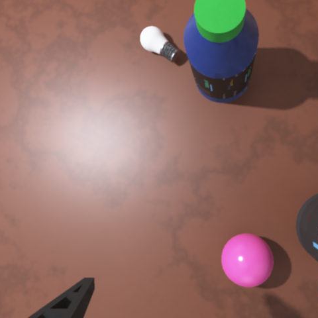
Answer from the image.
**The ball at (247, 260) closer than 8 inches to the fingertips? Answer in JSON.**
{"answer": true}

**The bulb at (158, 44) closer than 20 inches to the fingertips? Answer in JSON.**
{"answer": true}

